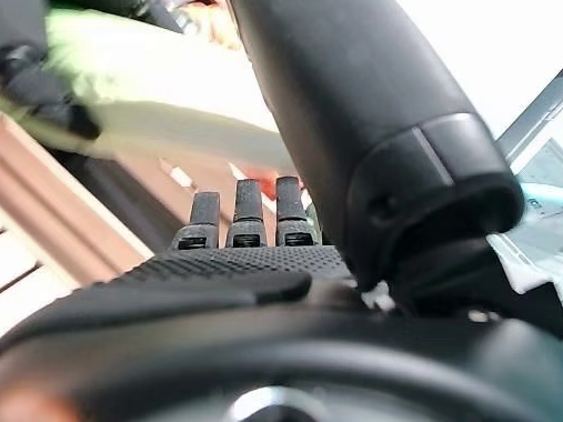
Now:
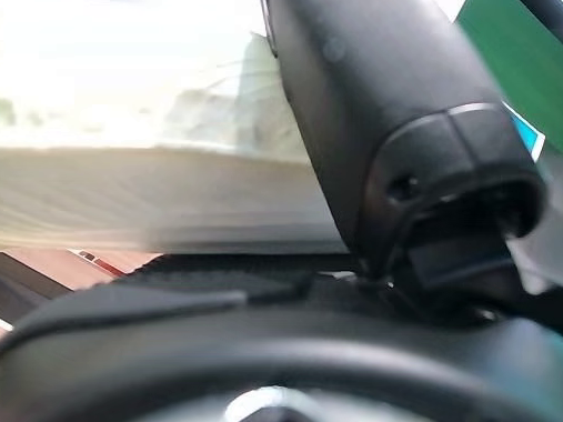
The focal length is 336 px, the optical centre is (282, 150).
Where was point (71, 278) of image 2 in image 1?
[175, 203]
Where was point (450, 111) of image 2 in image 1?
moved
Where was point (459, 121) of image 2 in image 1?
moved
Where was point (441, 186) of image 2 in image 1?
on the gripper
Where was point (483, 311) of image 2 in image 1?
on the gripper
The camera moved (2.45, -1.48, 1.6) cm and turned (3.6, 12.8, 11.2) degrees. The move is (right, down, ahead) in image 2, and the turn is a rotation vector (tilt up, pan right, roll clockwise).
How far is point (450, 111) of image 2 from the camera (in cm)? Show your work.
Same point in image 1: it moved, so can't triangulate
Depth ≈ 5.2 cm
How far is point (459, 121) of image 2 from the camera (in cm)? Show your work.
Same point in image 1: it moved, so can't triangulate
Depth ≈ 5.2 cm
